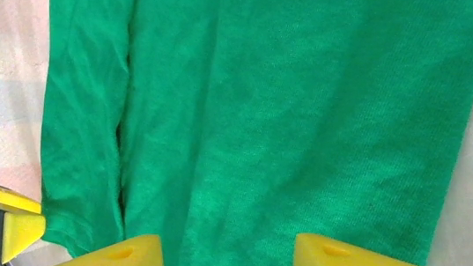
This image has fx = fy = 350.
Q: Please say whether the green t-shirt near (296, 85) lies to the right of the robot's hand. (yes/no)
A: yes
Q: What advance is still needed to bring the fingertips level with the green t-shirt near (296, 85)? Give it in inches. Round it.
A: About 2in, forward only.
